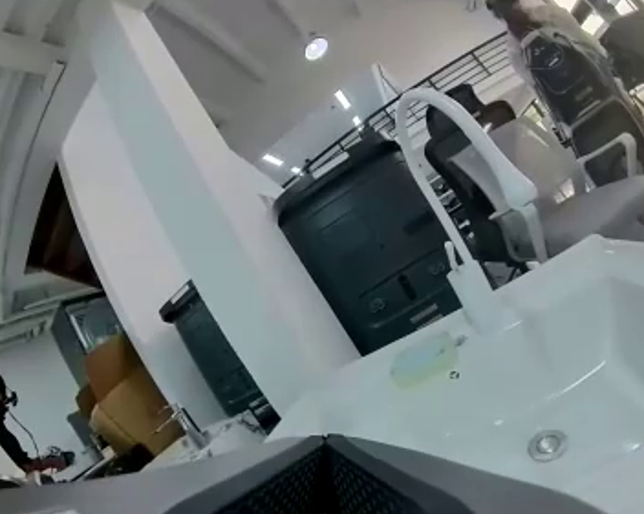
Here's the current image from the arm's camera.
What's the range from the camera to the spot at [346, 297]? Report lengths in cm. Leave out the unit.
89.2
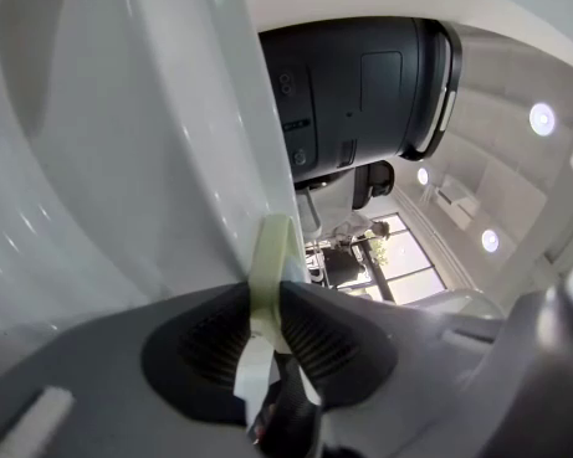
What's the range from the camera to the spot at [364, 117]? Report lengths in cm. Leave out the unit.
45.3
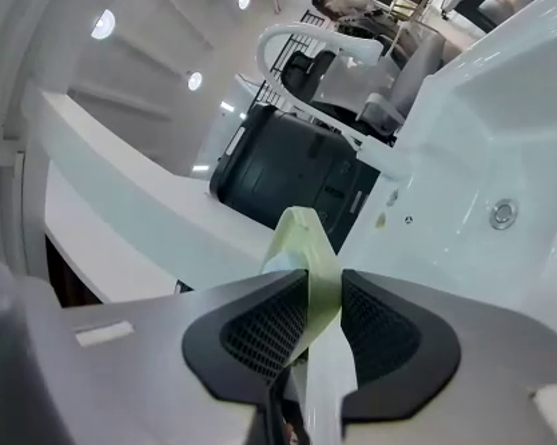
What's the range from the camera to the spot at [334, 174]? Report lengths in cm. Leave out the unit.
79.1
